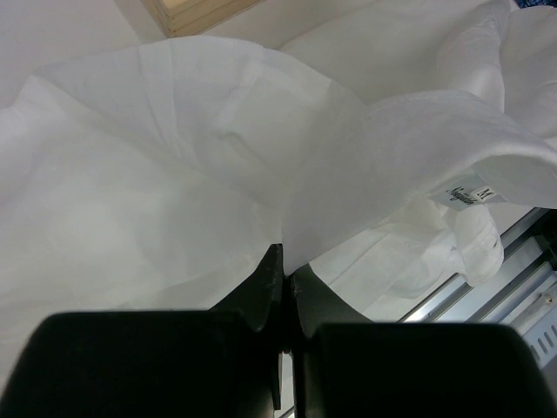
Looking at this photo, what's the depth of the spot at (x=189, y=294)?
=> 26.2 cm
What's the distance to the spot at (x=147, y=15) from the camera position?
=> 26.7 cm
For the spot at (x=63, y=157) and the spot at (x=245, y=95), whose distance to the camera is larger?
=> the spot at (x=63, y=157)
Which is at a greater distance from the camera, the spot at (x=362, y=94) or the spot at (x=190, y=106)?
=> the spot at (x=362, y=94)
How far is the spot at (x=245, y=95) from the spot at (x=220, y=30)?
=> 12.5 cm
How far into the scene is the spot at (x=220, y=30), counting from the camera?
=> 27.9 cm
